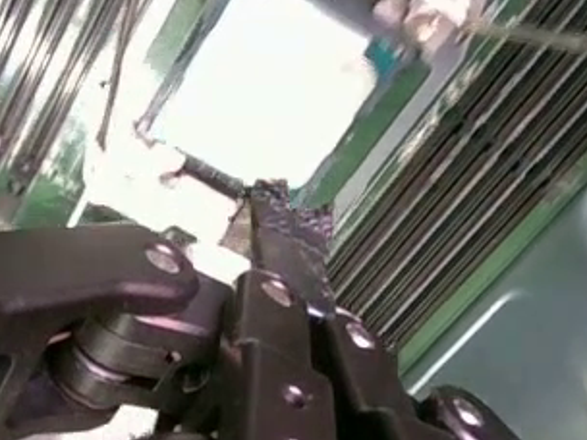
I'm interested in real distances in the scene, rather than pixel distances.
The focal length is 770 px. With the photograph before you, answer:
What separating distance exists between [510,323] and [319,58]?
9.5 cm

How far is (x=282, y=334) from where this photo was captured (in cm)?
11.0

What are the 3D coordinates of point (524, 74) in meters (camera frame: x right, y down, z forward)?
(0.059, -0.037, 0.210)

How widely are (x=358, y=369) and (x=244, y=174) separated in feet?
0.351

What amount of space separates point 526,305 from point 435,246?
3.1cm

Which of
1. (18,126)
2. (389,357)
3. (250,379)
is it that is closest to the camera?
(250,379)

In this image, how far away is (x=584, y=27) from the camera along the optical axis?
0.669 feet

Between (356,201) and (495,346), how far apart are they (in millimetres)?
59

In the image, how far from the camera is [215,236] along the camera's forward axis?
0.225 metres

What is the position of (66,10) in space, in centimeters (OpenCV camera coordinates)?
(-5.7, -5.3, 19.4)

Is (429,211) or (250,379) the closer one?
(250,379)

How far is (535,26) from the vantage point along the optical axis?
0.205 metres

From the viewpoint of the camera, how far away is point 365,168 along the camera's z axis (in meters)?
0.220

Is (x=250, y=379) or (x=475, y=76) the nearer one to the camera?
(x=250, y=379)

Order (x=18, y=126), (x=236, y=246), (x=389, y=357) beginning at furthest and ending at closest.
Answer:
(x=18, y=126) → (x=236, y=246) → (x=389, y=357)

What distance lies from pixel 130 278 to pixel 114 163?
0.115m

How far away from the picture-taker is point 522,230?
9.15 inches

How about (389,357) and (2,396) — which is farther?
(389,357)

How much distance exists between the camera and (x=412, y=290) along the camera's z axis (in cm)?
23.9

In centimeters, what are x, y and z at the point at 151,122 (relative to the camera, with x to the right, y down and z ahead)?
(-3.8, -2.6, 20.7)

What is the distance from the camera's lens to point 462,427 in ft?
0.375

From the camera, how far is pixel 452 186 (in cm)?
22.3

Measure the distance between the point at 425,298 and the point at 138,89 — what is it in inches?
4.21
